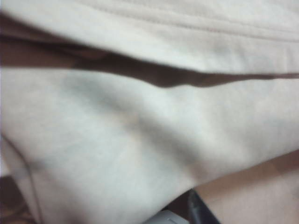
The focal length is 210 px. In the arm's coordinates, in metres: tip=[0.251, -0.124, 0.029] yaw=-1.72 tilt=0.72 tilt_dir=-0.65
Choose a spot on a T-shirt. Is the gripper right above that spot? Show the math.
T-shirt: pixel (139, 131)
Going straight down, the gripper lands at: (132, 197)
Gap right in the picture: about 0.000 m
Gap up in the picture: about 0.029 m
Picture right, in the arm's axes = (cos(yaw), sin(yaw)) = (cos(-1.72), sin(-1.72)) = (-0.149, -0.989)
Picture up, in the arm's axes = (-sin(yaw), cos(yaw)) = (0.989, -0.149)
Move = gap right * picture right + gap up * picture up = 0.000 * (-0.149, -0.989) + 0.029 * (0.989, -0.149) = (0.029, -0.004) m
New position = tip + move = (0.251, -0.124) + (0.029, -0.004) = (0.280, -0.128) m
Distance to move = sqrt(0.029^2 + (-0.004)^2) = 0.029 m
Lined up (within 0.02 m)? 0.029 >= 0.02, so no
